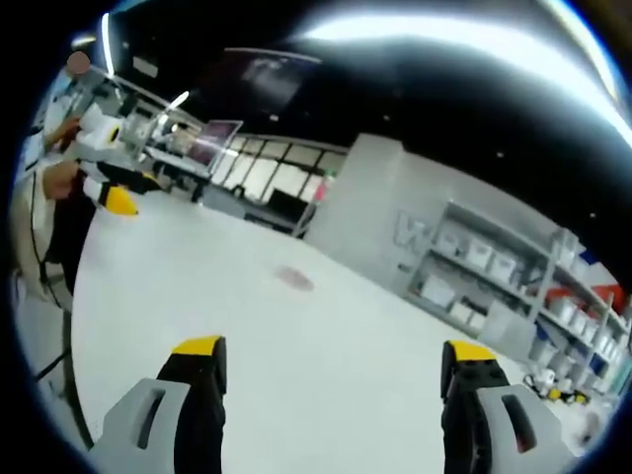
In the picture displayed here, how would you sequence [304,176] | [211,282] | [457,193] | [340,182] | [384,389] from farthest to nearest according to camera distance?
1. [304,176]
2. [340,182]
3. [457,193]
4. [211,282]
5. [384,389]

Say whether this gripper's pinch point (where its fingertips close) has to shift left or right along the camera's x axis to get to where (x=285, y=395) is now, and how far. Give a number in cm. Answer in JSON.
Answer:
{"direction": "left", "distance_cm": 5.1}

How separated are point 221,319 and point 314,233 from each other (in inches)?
115.74

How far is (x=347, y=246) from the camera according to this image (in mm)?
2972

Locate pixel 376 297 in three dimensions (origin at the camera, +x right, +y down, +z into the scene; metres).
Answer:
(0.191, 0.210, 0.811)

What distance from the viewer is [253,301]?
299mm

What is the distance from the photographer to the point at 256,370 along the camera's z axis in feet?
0.54

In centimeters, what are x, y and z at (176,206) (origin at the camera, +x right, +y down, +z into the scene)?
(-49.8, -12.7, 53.9)

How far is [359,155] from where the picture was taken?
3.05 meters

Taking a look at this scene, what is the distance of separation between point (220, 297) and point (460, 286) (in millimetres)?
2850

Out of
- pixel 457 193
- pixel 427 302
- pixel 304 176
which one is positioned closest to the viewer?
pixel 427 302

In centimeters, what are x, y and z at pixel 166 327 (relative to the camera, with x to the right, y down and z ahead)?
(-15.4, 7.7, 14.2)

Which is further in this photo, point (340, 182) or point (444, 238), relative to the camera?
point (340, 182)

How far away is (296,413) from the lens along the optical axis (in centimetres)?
13.4

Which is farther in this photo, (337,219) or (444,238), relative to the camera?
(337,219)

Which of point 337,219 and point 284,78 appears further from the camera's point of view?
point 337,219

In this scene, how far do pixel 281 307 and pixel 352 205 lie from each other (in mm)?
2800

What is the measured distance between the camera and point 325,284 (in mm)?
620

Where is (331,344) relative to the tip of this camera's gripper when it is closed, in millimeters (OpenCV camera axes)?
(-8, 93, 163)

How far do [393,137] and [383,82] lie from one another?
1055 mm

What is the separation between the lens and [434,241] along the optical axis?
2189 millimetres

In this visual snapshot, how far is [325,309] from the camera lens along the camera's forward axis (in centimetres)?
42.1

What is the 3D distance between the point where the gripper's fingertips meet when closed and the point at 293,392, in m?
0.10

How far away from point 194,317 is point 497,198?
10.923 feet

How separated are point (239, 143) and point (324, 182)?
12.088ft

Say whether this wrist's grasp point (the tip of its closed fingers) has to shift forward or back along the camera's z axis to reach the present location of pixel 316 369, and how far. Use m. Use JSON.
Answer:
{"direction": "forward", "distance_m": 0.084}

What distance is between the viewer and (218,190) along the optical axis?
234.6 cm
